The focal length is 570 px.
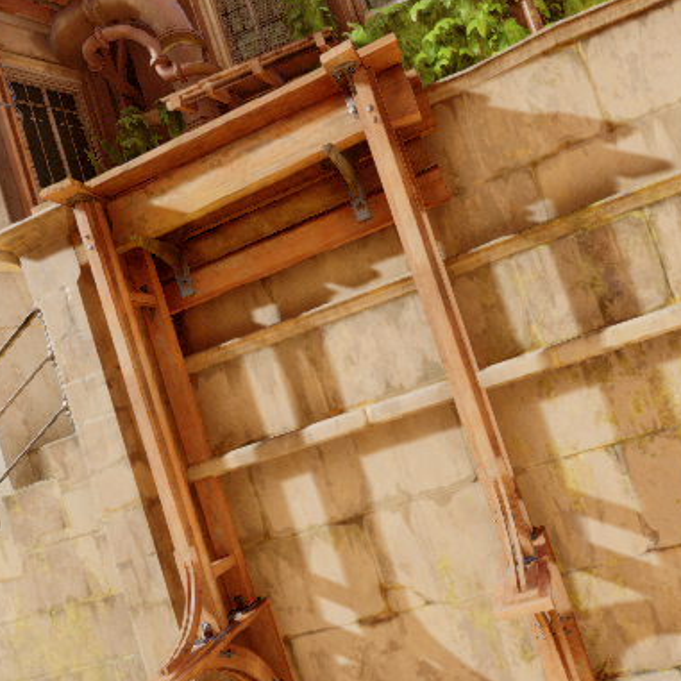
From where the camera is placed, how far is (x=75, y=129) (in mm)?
9771

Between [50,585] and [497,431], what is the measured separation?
124 inches

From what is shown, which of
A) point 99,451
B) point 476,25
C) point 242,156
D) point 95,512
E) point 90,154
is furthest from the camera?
point 90,154

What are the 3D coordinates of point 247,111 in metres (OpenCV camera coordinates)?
(-0.47, -1.20, 3.15)

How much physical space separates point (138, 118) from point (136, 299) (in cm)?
664

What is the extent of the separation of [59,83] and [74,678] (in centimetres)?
896

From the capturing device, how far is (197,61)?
8117 mm

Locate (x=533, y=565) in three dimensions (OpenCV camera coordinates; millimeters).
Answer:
(888, 1032, 2496)

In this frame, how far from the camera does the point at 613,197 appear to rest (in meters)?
2.97

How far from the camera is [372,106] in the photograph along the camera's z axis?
2916 mm

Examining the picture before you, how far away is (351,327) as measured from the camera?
3.46m

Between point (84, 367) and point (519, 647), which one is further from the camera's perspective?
point (84, 367)

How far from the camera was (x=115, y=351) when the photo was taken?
3633 millimetres

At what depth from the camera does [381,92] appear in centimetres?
302

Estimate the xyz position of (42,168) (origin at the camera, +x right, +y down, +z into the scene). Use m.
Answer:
(-4.42, -2.54, 9.15)

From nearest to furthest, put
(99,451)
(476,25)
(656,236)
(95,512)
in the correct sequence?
1. (656,236)
2. (99,451)
3. (95,512)
4. (476,25)

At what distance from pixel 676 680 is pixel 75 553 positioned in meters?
3.71

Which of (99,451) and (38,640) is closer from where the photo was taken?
(99,451)

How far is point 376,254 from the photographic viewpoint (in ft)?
11.4

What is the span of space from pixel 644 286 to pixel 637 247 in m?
0.22

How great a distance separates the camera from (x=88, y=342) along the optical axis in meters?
3.58

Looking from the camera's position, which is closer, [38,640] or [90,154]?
[38,640]

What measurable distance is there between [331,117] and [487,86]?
3.11 ft
